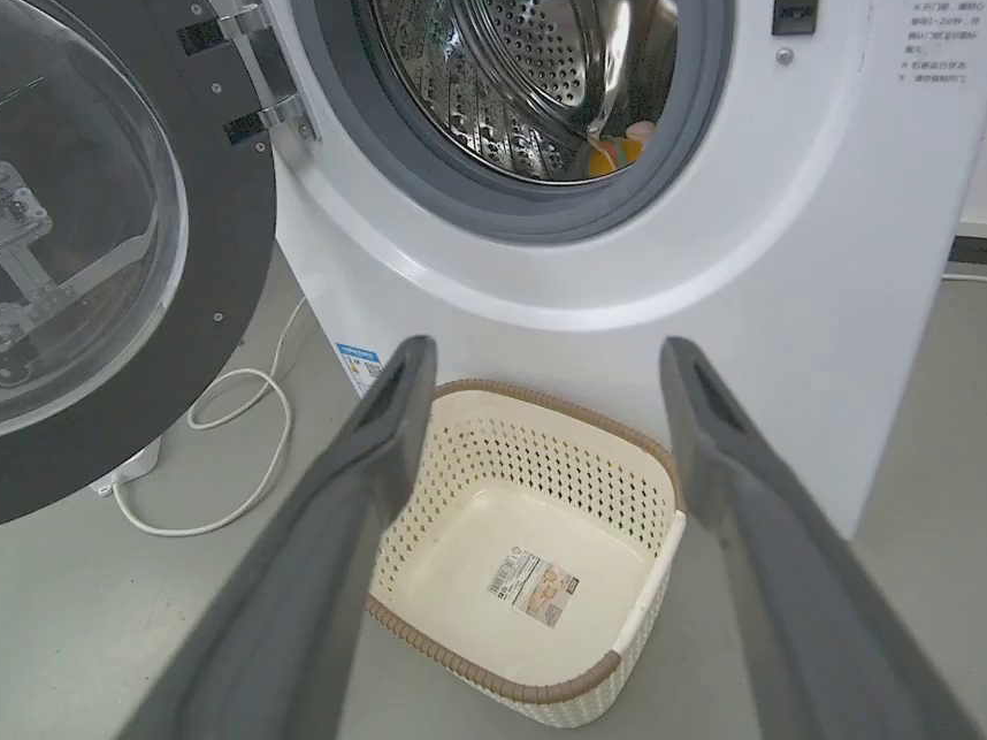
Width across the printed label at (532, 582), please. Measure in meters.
Roughly 0.054m.
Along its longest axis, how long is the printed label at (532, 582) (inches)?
3.1in, roughly.
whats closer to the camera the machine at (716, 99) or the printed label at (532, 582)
The machine is closer.
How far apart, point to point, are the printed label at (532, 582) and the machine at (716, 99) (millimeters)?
roughly 473mm
